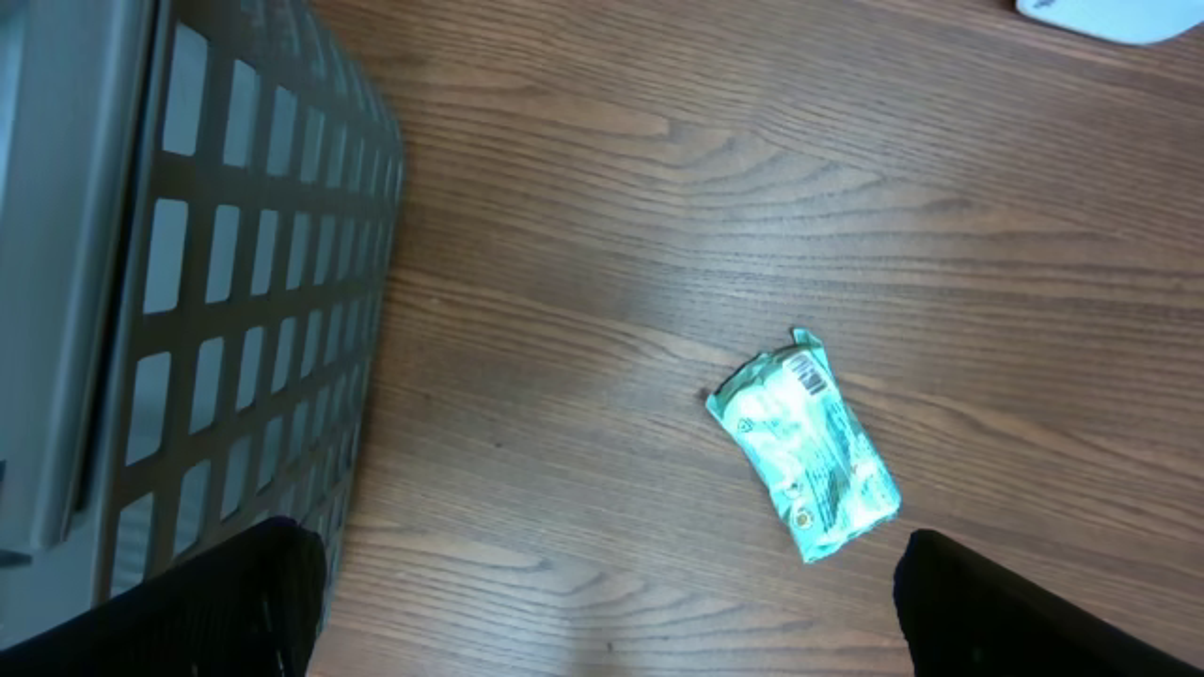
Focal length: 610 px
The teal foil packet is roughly 0.067 meters across.
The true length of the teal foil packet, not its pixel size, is 0.119 meters.
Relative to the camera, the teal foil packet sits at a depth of 0.359 meters.
